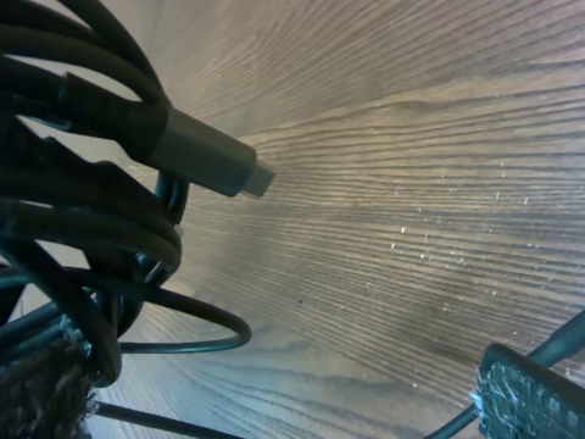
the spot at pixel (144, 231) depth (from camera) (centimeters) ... 8
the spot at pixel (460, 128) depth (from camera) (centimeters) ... 21
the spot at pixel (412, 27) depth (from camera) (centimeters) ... 25
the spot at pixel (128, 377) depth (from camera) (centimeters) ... 52
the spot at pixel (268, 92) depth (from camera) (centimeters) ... 38
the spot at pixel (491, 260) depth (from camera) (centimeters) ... 18
